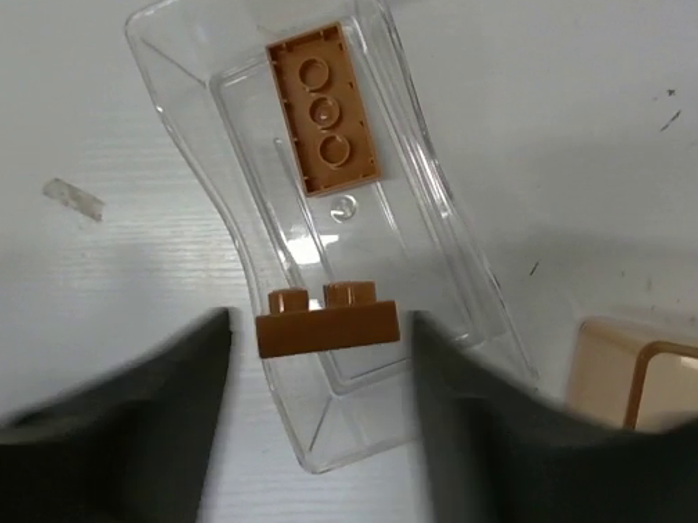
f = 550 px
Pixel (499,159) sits 227 mm from the camera.
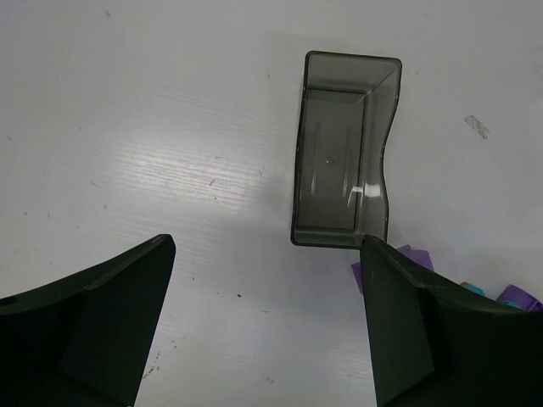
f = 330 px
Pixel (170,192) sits 334 mm from the camera.
